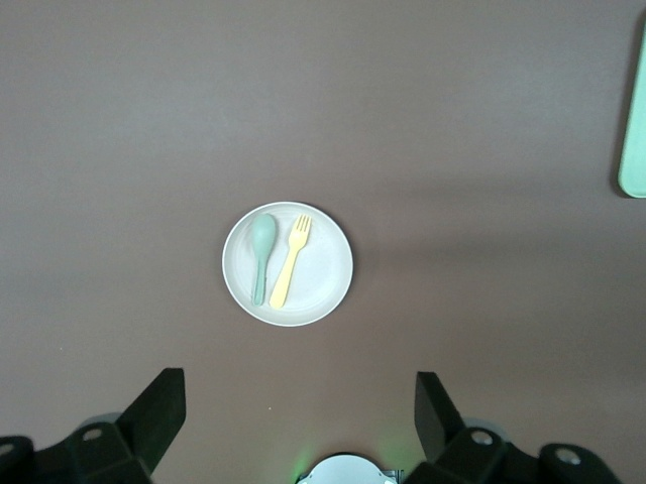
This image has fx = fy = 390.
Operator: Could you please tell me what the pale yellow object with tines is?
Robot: A fork.
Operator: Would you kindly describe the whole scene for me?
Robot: A small white plate holding a spoon and a fork rests on a plain greyish-brown surface. Black gripper parts show at the lower left and lower right, with a white rounded object between them at the bottom edge. Part of a mint-green object is visible at the right edge.
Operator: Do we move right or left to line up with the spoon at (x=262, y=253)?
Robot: left
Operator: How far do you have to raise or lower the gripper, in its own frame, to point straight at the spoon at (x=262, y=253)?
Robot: up: 0.5 in
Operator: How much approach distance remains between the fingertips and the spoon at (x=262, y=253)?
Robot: 17.3 in
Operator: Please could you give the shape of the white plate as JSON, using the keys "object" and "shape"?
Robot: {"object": "white plate", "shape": "round"}
